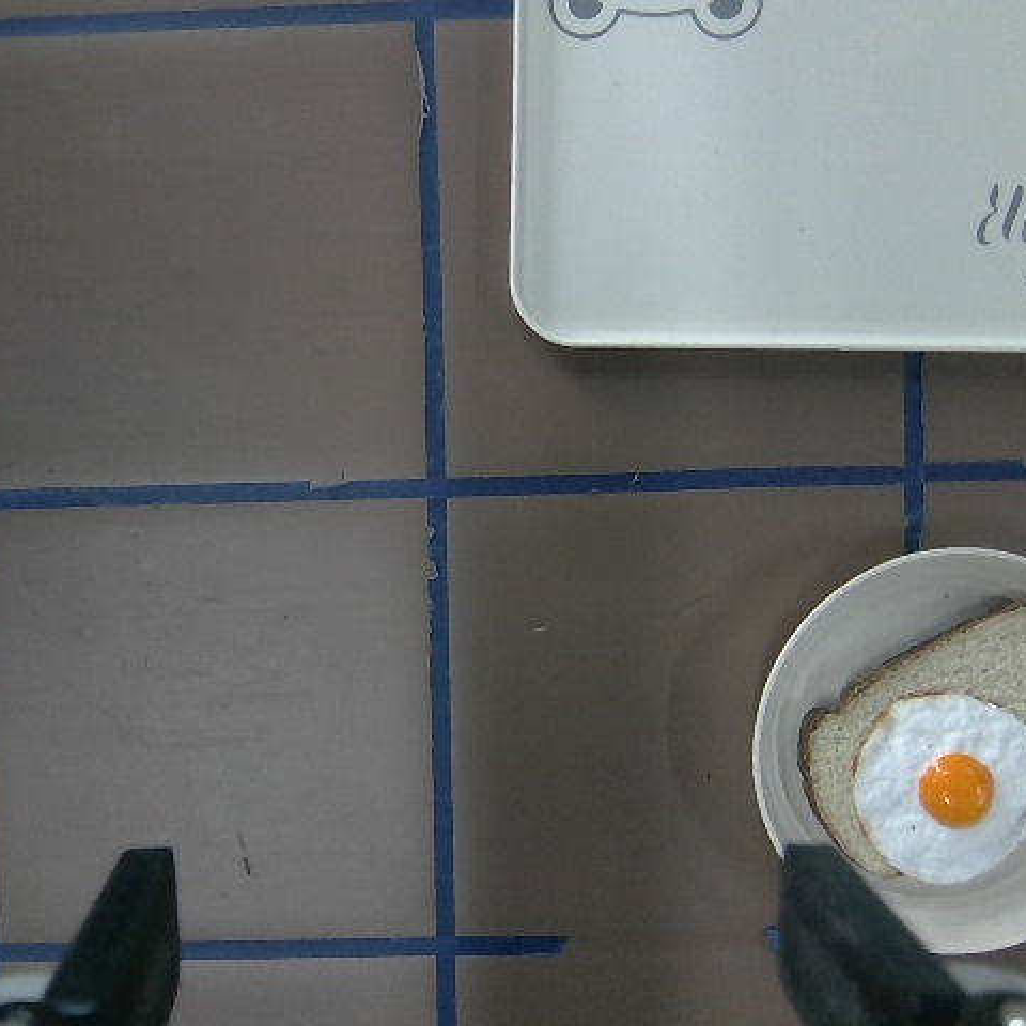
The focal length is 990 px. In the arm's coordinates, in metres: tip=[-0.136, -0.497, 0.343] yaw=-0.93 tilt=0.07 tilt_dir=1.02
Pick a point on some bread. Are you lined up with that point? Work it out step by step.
Bread: pixel (997, 657)
Going straight down, the gripper lands at: (436, 603)
Error right in the image ≈ 0.273 m
Error up in the image ≈ -0.027 m
Image right, in the arm's axes = (cos(yaw), sin(yaw)) = (cos(-0.93), sin(-0.93)) = (0.598, -0.802)
Image up, in the arm's axes = (-sin(yaw), cos(yaw)) = (0.802, 0.598)
Move = error right × image right + error up × image up = 0.273 × (0.598, -0.802) + (-0.027) × (0.802, 0.598) = (0.142, -0.235) m
Target = tip + move = (-0.136, -0.497) + (0.142, -0.235) = (0.006, -0.732) m
Length of the move = √(0.142² + (-0.235)²) = 0.275 m
Lined up (within 0.02 m)? 0.275 ≥ 0.02, so no
